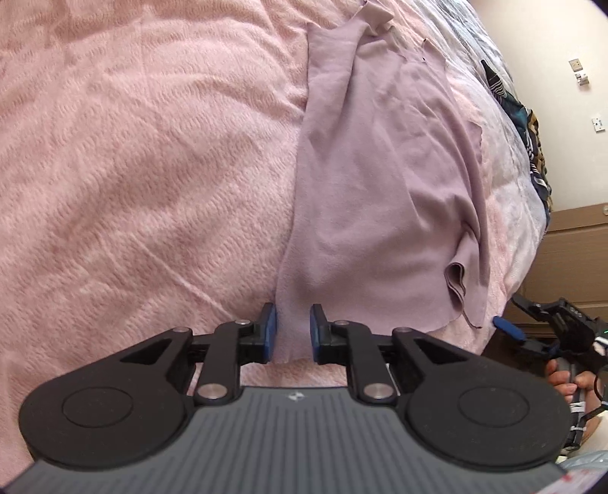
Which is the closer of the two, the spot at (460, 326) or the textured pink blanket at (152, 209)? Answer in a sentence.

The textured pink blanket at (152, 209) is closest.

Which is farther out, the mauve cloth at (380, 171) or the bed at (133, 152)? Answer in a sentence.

I think the mauve cloth.

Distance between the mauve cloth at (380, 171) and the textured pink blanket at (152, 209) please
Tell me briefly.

Best guess: 0.169 m.

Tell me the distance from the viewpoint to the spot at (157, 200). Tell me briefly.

Looks like 0.135 m.

